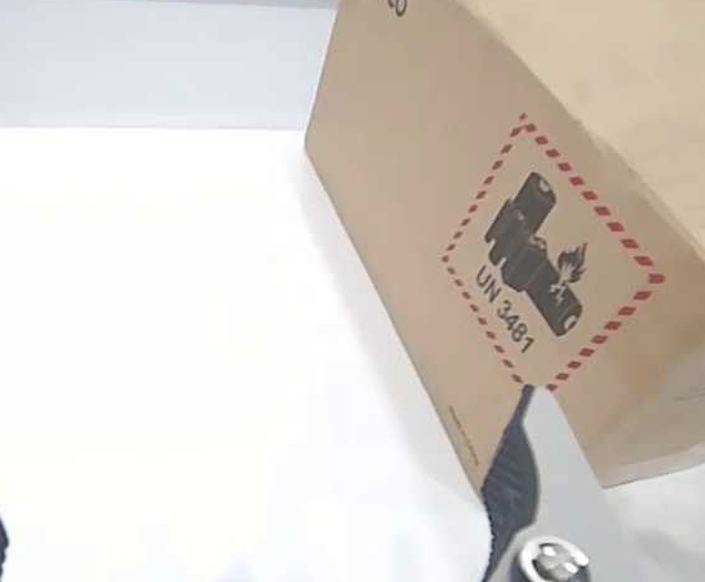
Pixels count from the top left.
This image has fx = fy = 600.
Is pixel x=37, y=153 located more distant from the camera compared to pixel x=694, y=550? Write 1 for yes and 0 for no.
1
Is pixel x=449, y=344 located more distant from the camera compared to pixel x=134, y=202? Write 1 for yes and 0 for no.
0
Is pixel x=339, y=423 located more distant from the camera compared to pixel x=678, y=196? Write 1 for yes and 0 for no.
1
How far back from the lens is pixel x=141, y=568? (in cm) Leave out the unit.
23.7
